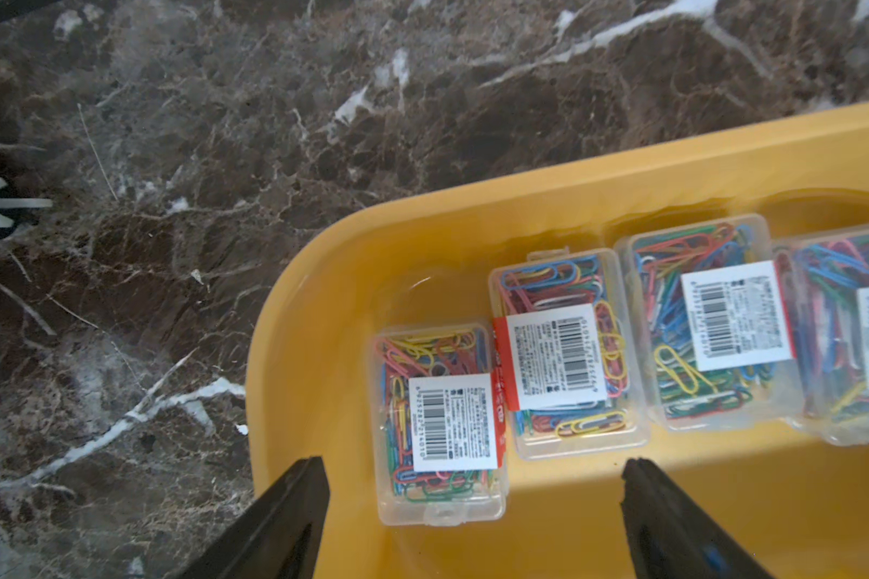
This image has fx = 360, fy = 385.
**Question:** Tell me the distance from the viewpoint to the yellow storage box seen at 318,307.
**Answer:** 0.118 m

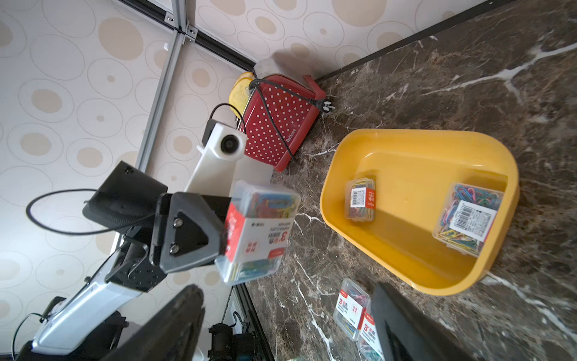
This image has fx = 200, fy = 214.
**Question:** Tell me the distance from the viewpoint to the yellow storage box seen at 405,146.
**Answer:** 0.307 m

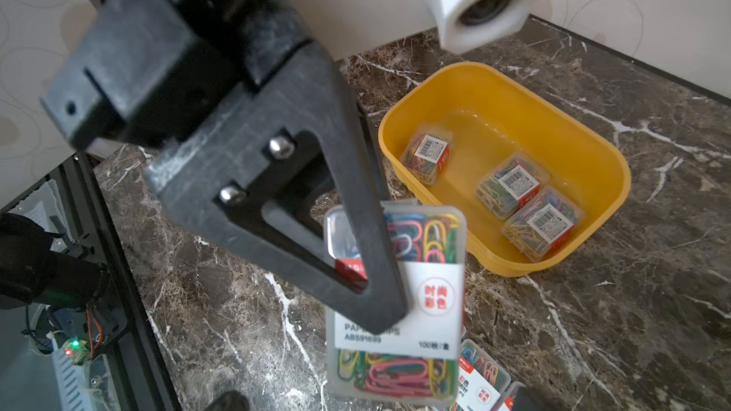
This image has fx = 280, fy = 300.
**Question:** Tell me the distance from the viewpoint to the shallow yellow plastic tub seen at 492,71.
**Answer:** 0.330 m

